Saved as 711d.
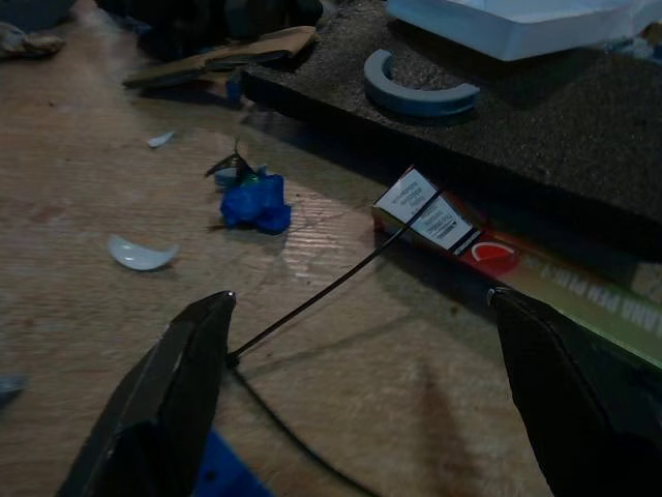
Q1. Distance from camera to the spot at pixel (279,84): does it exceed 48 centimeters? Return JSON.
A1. {"estimate": false}

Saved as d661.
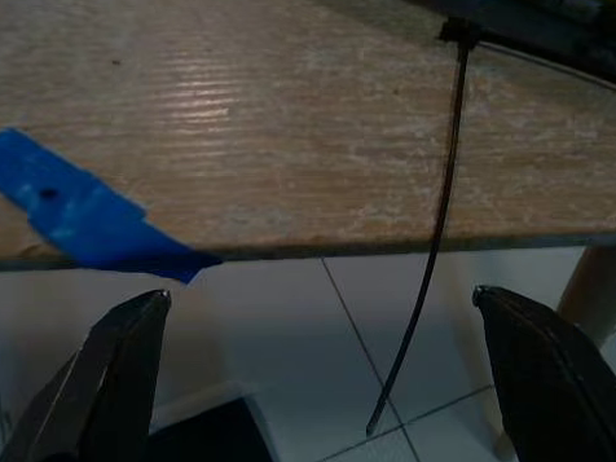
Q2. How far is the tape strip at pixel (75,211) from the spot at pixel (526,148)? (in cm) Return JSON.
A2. {"estimate_cm": 12.7}

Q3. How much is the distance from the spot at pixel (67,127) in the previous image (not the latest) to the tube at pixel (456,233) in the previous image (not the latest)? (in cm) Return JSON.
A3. {"estimate_cm": 27.5}

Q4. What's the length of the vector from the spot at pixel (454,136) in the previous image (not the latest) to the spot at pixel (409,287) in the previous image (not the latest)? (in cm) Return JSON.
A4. {"estimate_cm": 7.6}

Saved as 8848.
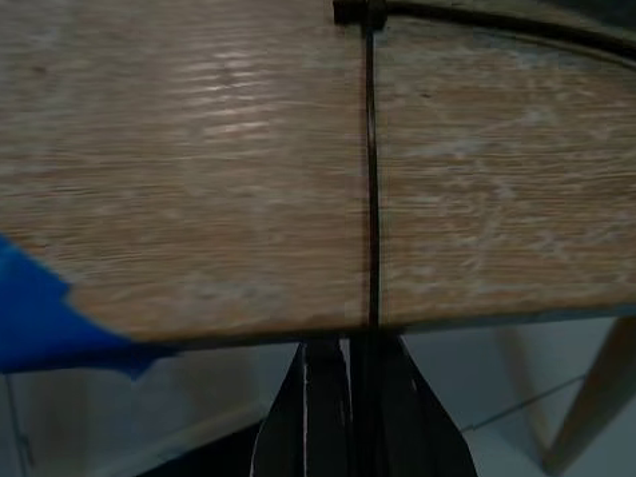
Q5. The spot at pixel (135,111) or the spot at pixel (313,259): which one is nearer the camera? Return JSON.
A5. {"estimate": "spot at pixel (313,259)"}

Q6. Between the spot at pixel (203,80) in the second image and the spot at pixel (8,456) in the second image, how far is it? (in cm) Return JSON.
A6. {"estimate_cm": 12.2}

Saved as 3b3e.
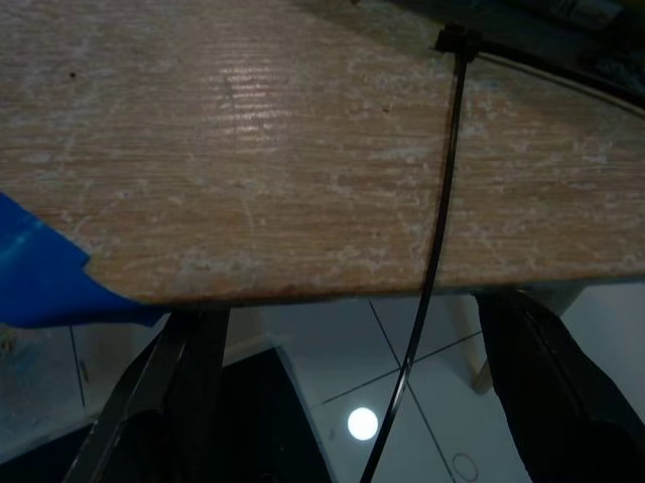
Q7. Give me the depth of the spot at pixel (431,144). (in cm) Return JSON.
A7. {"estimate_cm": 9.5}

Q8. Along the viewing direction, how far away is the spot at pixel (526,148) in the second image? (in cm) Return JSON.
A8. {"estimate_cm": 15.4}

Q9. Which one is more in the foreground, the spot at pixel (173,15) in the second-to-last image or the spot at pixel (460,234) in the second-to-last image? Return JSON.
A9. {"estimate": "spot at pixel (460,234) in the second-to-last image"}

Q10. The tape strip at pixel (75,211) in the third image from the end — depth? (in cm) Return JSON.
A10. {"estimate_cm": 13.6}

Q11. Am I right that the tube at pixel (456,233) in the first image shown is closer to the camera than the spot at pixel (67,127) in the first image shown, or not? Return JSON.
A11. {"estimate": true}

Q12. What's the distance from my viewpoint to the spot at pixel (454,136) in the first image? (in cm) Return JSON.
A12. {"estimate_cm": 19.9}

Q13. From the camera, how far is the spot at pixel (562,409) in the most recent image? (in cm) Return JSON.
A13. {"estimate_cm": 6.9}

